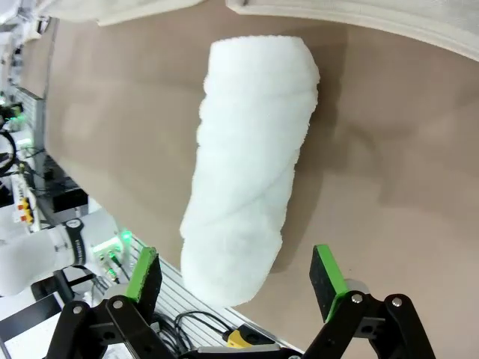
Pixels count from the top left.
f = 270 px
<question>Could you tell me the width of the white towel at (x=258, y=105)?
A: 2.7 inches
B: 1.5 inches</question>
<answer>A</answer>
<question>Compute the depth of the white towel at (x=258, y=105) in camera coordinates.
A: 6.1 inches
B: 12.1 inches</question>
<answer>A</answer>
